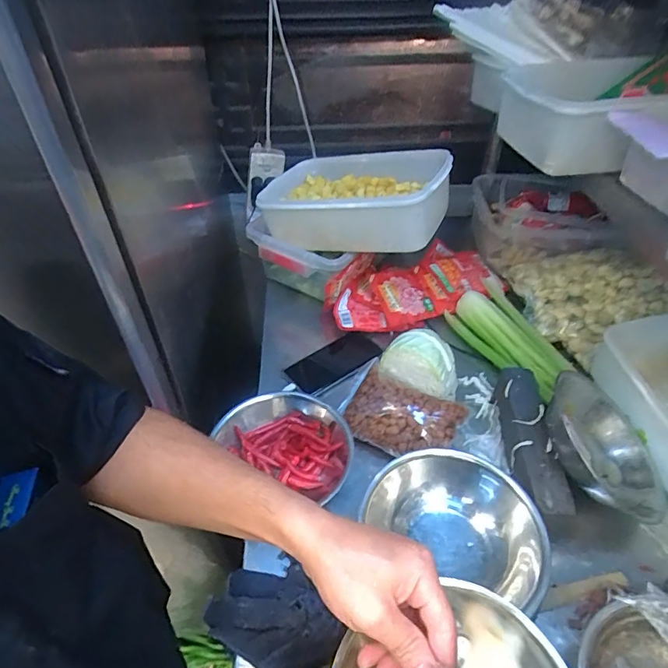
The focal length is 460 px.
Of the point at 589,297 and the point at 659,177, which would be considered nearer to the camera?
the point at 659,177

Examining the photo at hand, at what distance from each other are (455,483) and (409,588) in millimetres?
267

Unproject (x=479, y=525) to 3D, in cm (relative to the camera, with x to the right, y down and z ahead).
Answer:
(16.3, 21.5, 51.4)

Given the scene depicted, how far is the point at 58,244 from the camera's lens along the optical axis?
0.366 meters

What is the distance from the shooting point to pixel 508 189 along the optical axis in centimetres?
117.2

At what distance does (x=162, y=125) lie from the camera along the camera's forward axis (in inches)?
39.68

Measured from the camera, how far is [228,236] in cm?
115.3

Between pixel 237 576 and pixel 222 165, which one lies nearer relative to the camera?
pixel 237 576

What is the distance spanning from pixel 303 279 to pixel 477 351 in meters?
0.351

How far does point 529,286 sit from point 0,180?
0.822 m

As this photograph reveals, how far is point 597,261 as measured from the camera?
855 mm

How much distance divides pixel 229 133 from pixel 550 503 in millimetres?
997

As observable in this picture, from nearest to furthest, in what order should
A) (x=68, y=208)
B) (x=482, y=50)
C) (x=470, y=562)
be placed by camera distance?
1. (x=68, y=208)
2. (x=470, y=562)
3. (x=482, y=50)

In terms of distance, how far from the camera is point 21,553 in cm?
27.4

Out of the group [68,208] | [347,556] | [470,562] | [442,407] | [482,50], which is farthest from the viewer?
[482,50]

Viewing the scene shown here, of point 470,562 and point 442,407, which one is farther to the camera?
point 442,407

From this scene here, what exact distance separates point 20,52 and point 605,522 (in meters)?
0.752

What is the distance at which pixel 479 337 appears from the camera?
0.819 metres

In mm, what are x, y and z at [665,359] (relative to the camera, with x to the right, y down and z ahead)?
(529, 40, 734)

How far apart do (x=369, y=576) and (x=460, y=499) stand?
28.1 centimetres

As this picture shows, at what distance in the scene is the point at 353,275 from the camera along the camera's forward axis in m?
0.874

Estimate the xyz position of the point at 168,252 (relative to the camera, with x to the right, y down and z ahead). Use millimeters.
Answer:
(-372, -183, 1033)

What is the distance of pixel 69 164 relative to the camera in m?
0.346
